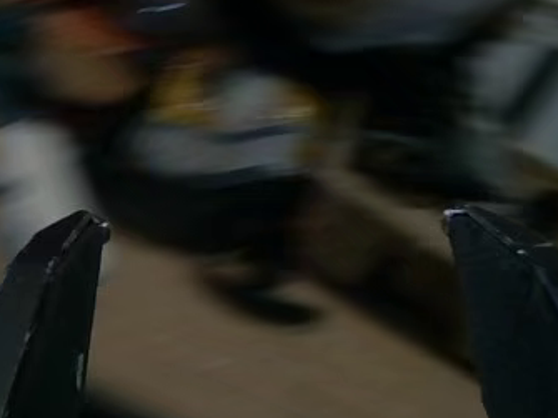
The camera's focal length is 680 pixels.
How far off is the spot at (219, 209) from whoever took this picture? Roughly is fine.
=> 34 cm
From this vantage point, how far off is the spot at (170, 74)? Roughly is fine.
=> 39 cm
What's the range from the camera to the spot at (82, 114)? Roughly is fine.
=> 34 cm
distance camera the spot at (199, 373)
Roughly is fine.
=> 27 cm
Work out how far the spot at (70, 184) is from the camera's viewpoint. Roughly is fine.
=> 30 cm
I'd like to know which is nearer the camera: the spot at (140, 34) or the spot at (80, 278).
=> the spot at (80, 278)
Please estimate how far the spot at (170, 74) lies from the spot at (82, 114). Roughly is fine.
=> 7 cm
